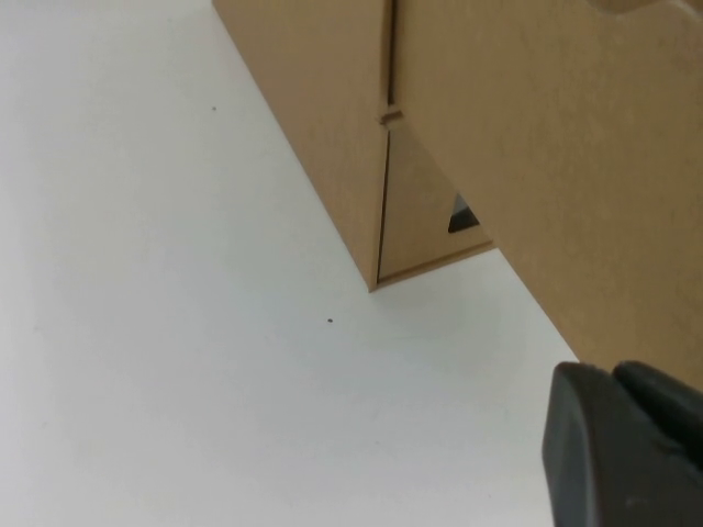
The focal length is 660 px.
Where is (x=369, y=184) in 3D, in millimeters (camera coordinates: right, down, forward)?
(14, -48, 366)

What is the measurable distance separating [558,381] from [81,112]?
50.7cm

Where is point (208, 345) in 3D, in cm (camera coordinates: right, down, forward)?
(-8.3, 4.5, 40.6)

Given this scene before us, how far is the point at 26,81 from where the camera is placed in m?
0.557

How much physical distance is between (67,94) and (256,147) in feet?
0.560

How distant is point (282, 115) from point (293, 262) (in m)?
0.127

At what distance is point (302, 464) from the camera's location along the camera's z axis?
362 mm

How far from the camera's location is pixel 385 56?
0.293 m

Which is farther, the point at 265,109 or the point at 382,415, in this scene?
the point at 265,109

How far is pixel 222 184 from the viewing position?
48.2cm

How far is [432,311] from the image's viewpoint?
1.379 feet

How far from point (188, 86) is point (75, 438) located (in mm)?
303

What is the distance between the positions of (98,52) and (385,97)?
1.213ft

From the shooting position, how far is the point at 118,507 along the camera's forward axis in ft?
1.148

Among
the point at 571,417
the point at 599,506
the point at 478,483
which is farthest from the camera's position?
the point at 478,483

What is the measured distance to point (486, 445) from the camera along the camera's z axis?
1.205 feet

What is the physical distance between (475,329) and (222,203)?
0.197 m

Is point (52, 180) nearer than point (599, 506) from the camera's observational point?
No

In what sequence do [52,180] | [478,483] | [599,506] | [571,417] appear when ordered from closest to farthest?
[599,506] → [571,417] → [478,483] → [52,180]

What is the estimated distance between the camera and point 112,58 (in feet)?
1.880

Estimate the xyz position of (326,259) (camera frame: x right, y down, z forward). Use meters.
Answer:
(-0.012, -0.009, 0.443)

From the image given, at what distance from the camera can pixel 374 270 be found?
417mm

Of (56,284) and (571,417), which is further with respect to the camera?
(56,284)
